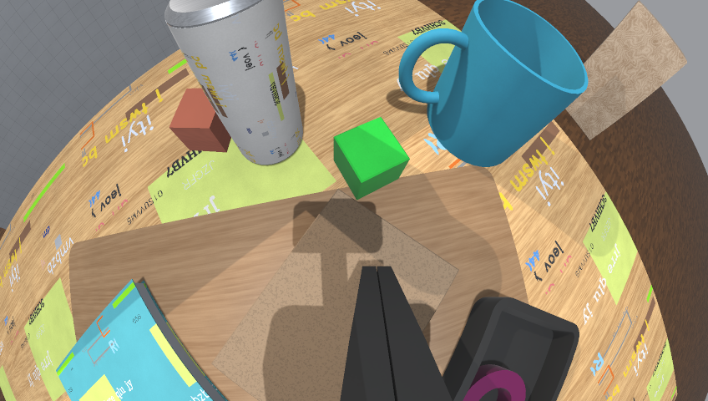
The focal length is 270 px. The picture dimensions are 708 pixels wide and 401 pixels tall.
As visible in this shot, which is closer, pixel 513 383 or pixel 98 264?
pixel 513 383

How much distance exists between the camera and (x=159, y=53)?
13.77 inches

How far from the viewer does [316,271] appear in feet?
0.50

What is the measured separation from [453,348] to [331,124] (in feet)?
0.64

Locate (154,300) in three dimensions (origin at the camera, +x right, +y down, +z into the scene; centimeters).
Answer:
(-15.2, 7.6, 15.7)

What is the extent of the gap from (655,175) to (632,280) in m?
2.11

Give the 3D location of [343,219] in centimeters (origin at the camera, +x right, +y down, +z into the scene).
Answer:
(-0.6, 1.1, 16.3)

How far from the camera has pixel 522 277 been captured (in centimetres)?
18.3

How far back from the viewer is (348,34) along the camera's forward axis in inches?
9.78

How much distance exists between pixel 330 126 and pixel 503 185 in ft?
0.51

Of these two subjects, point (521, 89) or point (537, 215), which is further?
point (537, 215)

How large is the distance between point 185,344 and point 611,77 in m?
1.60

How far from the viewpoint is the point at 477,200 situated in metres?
0.20

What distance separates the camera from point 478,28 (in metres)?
0.12

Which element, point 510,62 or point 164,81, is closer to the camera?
point 510,62

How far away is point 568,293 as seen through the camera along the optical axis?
181 mm

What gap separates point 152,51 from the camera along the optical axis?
33.5 centimetres
